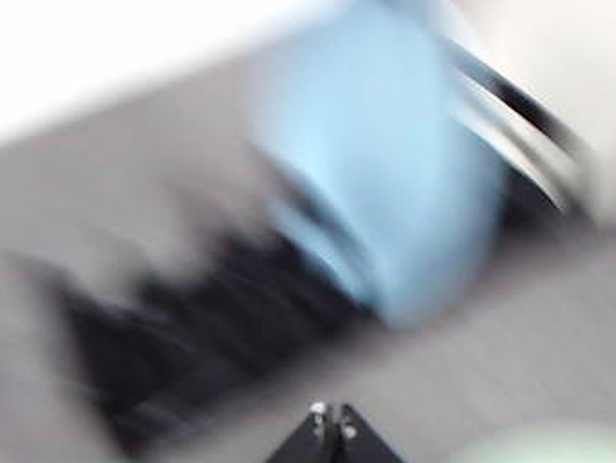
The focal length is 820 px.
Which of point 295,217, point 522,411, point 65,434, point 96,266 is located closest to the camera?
point 522,411

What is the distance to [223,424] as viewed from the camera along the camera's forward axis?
502 millimetres

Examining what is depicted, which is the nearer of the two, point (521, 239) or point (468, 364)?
point (468, 364)

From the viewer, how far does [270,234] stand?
618 millimetres

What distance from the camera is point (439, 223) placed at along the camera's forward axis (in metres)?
0.472

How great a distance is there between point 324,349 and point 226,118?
320 mm

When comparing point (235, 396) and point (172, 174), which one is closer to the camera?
point (235, 396)

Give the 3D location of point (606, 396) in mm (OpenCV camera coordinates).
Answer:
(171, 95, 463)

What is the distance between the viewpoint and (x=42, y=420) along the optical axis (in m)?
0.539

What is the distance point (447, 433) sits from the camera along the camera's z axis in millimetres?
467

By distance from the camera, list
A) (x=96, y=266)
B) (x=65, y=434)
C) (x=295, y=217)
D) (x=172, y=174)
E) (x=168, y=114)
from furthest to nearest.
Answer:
(x=168, y=114), (x=172, y=174), (x=96, y=266), (x=295, y=217), (x=65, y=434)

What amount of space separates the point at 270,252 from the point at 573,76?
241 millimetres

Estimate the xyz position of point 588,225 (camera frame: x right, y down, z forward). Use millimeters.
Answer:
(181, -4, 527)

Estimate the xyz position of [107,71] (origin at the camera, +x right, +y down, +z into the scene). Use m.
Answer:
(-0.185, -0.148, 0.774)

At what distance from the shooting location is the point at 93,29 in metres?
0.746

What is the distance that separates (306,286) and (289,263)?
0.098ft

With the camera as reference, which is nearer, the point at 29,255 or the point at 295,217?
the point at 295,217

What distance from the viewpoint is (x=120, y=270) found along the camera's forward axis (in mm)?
640

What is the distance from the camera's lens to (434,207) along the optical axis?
478 mm

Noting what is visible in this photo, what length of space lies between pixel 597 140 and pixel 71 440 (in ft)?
1.273

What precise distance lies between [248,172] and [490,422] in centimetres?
32.0

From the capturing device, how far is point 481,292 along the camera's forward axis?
0.538 metres

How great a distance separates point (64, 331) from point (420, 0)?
1.116 feet
